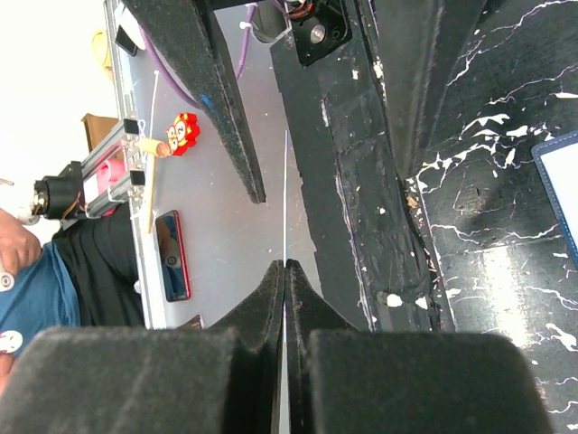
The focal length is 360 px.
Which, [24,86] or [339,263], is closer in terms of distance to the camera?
[339,263]

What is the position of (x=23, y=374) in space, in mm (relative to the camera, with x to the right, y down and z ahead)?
(-24, 14, 32)

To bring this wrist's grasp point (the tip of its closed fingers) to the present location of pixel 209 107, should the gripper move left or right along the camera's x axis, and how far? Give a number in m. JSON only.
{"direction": "left", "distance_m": 0.022}

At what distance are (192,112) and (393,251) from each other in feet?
1.323

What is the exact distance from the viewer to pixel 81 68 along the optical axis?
2177mm

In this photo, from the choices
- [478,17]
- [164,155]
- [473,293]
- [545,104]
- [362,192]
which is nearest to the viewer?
[478,17]

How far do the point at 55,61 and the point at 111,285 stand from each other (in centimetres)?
188.6

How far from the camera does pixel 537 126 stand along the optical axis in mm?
269

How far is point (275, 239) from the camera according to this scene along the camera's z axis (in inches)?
18.12

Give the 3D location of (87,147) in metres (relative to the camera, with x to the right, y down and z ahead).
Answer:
(-1.241, -0.446, 2.154)

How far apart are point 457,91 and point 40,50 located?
8.238 feet

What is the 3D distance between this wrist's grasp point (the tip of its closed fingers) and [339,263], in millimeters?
254

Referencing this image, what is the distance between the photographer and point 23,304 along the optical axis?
79.2 cm

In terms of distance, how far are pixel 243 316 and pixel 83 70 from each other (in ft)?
8.634

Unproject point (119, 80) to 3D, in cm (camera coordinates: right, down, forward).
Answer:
(-36.9, -30.5, 76.2)

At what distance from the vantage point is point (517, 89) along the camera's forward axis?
0.278 meters

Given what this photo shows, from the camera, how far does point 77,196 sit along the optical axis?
867mm

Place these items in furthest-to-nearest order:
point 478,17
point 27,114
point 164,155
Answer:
1. point 27,114
2. point 164,155
3. point 478,17

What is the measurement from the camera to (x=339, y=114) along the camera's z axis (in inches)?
15.41

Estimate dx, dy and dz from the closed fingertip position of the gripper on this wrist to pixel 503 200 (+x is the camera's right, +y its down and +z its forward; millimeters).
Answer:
(176, -36, 137)

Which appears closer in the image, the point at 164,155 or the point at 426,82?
the point at 426,82

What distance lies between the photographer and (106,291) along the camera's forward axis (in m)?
0.889

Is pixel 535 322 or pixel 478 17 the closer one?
pixel 478 17

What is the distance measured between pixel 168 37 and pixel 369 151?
303mm

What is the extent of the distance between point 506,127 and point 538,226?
8.2 centimetres

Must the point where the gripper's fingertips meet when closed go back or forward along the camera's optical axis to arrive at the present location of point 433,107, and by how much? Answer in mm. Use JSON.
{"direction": "back", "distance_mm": 34}

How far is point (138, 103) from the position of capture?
0.708 meters
